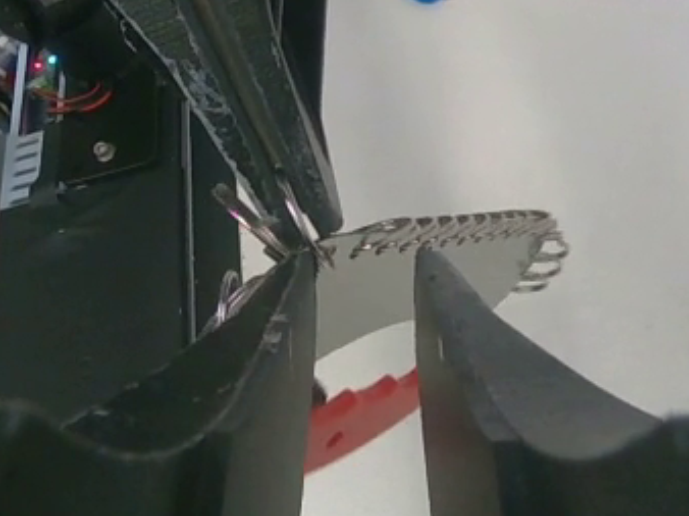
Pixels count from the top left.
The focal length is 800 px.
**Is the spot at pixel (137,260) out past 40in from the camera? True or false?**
false

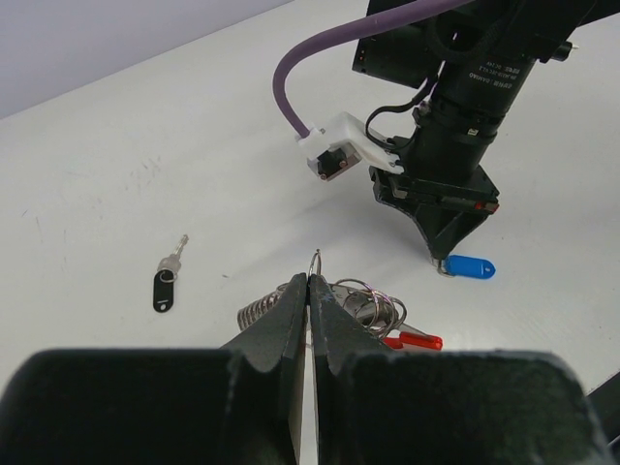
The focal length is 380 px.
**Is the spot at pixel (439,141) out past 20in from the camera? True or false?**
false

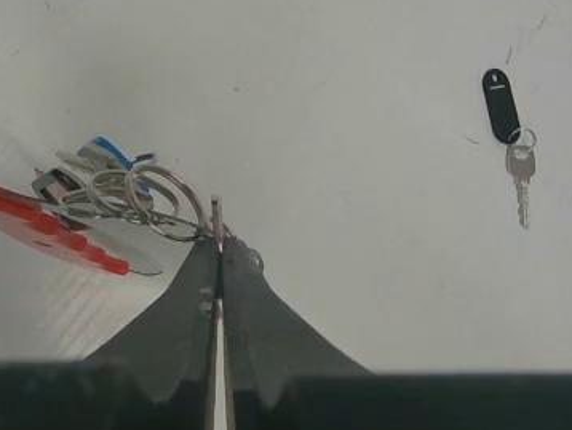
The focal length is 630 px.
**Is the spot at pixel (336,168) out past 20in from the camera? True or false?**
false

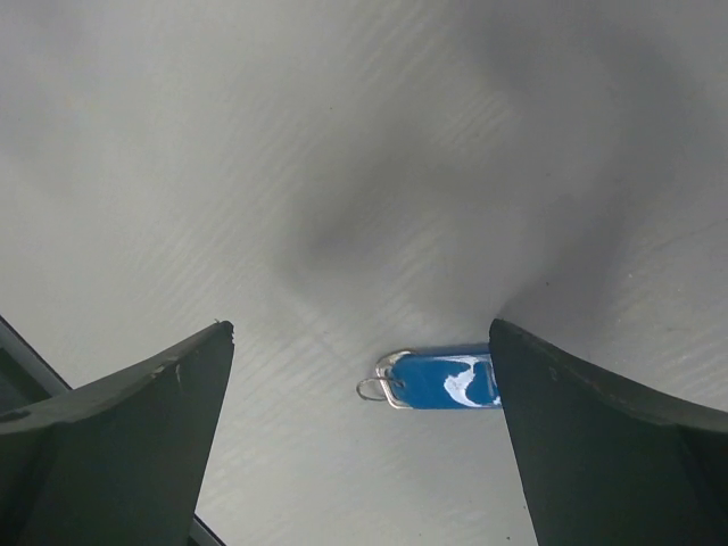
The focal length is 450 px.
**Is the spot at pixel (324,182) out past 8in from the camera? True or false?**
false

